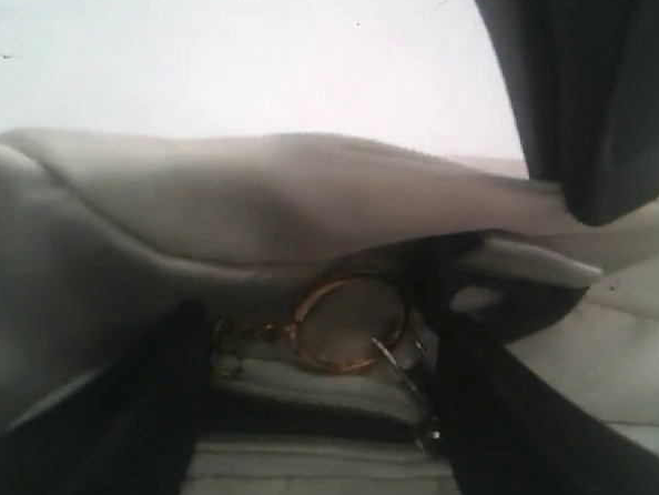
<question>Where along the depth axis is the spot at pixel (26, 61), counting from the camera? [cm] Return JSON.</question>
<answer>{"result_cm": 22.1}</answer>
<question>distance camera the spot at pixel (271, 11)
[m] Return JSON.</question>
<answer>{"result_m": 0.299}</answer>
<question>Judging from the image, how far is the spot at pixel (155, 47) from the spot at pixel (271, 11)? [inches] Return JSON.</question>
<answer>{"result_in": 3.0}</answer>
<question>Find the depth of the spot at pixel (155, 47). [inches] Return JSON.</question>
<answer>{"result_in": 10.1}</answer>
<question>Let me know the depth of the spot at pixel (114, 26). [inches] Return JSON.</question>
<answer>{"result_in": 9.8}</answer>
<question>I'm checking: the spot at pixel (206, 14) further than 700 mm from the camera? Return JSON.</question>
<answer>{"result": false}</answer>
